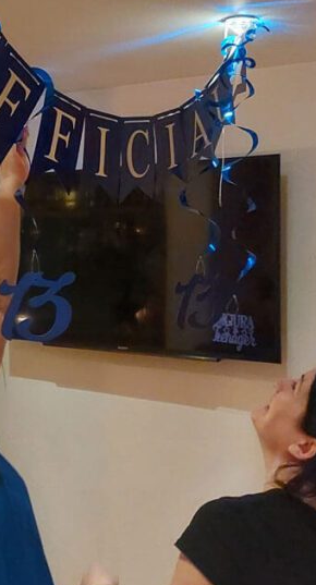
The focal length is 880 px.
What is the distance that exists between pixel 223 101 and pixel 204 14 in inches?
8.1

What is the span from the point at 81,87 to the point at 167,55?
0.78ft

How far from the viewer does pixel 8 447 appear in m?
1.58

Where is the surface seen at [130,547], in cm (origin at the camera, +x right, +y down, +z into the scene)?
(-7, 63, 213)

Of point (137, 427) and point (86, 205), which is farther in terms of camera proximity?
point (137, 427)

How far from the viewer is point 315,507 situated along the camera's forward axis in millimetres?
1379

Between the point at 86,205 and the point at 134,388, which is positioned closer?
the point at 86,205

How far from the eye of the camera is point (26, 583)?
1486 millimetres

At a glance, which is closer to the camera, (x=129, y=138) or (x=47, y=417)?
(x=129, y=138)

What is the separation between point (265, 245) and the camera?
204 cm

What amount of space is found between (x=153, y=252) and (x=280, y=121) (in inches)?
20.5

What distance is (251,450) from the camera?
2.16m

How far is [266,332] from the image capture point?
2.09m

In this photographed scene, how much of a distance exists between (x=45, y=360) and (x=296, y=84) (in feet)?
3.01

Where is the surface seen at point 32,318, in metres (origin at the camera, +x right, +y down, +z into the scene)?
(-0.21, 0.04, 1.44)

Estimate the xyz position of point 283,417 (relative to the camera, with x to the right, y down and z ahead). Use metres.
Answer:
(0.21, 0.21, 1.47)

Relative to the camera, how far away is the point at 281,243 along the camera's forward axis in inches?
85.4

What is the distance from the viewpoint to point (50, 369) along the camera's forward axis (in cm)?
194

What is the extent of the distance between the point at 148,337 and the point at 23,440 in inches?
15.7

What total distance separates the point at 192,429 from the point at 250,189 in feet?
1.98

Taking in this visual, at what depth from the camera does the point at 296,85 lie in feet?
7.18
